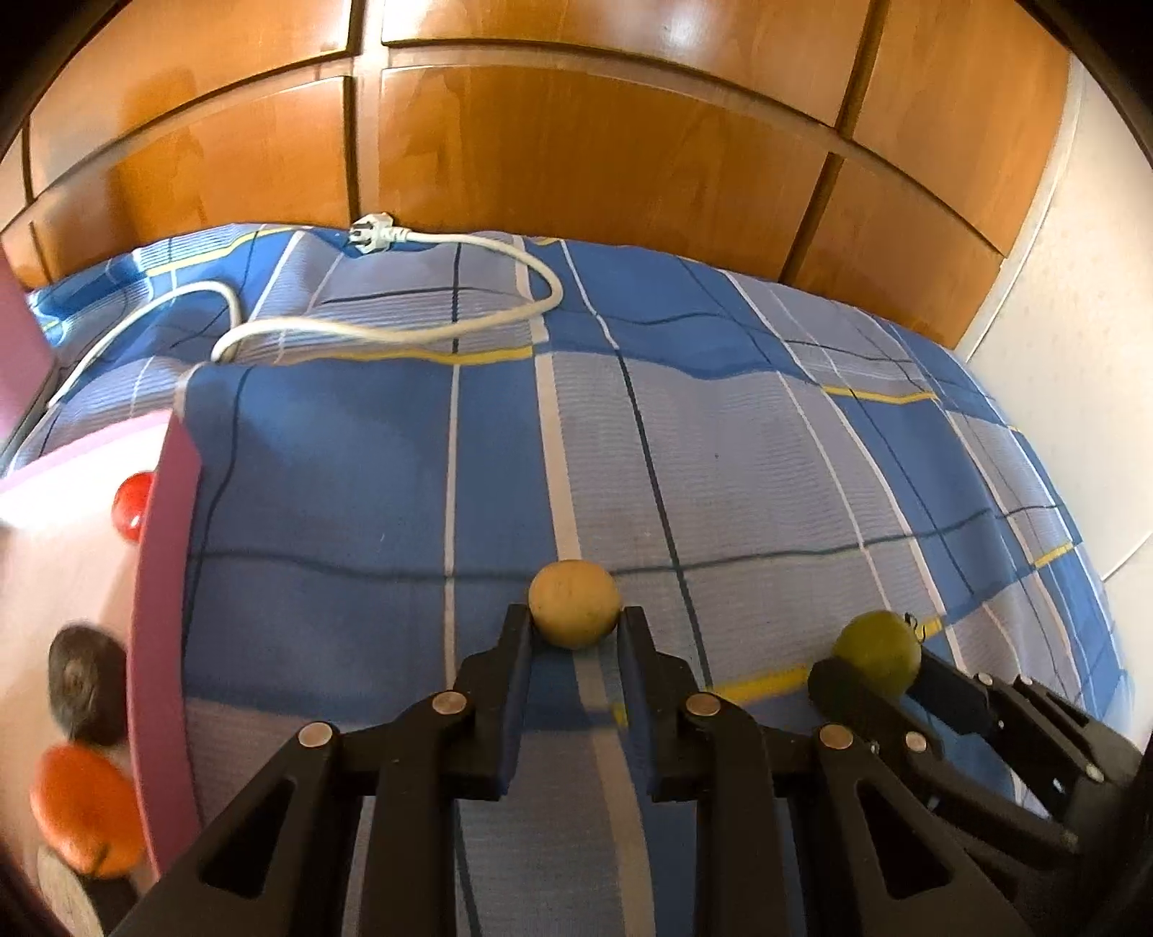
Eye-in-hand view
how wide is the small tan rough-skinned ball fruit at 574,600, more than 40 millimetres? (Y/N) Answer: N
